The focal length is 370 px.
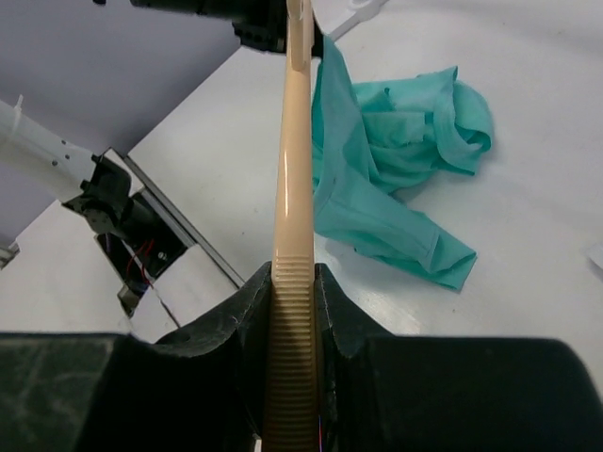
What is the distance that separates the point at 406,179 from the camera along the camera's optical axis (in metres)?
0.453

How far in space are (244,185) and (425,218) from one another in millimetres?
298

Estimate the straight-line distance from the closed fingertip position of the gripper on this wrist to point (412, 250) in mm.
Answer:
284

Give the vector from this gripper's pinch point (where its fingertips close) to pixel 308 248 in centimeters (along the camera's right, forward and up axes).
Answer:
(0.5, -2.5, 1.1)

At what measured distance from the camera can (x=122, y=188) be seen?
534mm

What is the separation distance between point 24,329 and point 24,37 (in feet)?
1.621

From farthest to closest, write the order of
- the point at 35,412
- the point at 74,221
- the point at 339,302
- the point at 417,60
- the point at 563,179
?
the point at 74,221 > the point at 417,60 > the point at 563,179 > the point at 339,302 > the point at 35,412

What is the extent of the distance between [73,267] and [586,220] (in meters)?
0.763

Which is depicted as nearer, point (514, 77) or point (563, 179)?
point (563, 179)

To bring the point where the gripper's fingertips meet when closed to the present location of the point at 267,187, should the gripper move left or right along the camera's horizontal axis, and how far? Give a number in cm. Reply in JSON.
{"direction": "left", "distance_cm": 6.0}

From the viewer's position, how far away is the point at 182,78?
824mm

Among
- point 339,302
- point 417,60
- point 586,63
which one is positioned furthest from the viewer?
point 417,60

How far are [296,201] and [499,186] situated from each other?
382mm

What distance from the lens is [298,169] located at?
136 mm

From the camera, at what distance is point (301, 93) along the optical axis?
15.4 centimetres

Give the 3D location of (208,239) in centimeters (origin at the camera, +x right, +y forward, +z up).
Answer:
(-15.5, 56.5, -2.5)

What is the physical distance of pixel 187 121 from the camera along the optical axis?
755 mm

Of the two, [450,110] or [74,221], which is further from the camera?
[74,221]

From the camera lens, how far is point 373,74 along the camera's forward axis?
615 millimetres

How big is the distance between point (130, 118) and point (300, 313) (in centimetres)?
83.8

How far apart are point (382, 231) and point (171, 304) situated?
1.054 feet

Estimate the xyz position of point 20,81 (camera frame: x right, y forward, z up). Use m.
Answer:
(-0.508, 0.642, 0.249)

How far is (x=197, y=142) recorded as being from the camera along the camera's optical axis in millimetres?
704

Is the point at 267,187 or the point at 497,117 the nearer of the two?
the point at 497,117

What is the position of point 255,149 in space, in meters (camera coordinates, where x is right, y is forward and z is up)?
(-0.092, 0.632, 0.126)

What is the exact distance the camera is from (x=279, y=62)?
2.423 feet

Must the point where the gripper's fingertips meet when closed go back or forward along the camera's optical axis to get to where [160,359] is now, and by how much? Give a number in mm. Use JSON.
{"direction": "back", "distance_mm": 117}
